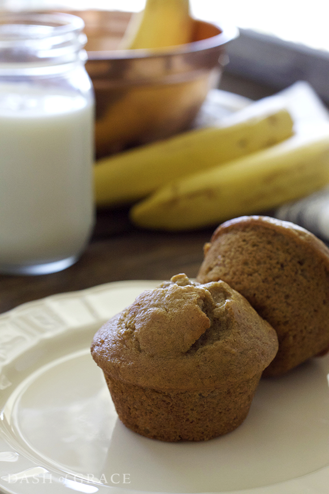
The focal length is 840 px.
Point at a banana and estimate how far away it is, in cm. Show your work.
Pixel: (184, 156)
Edges: (95, 187), (290, 120)
Span in pixels = √((290 - 95)² + (187 - 120)²) = 206 px
Physical span ≈ 14.3 cm
Depth = focal length × physical span / span in pixels = 840 × 14.3 / 206 = 58.3 cm
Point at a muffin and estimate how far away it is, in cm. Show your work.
Pixel: (184, 359)
Edges: (109, 388), (271, 327)
Span in pixels = √((271 - 109)² + (388 - 327)²) = 173 px
Physical span ≈ 8.0 cm
Depth = focal length × physical span / span in pixels = 840 × 8.0 / 173 = 38.8 cm
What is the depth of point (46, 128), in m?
0.49
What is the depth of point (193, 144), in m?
0.58
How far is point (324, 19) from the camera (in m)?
0.74
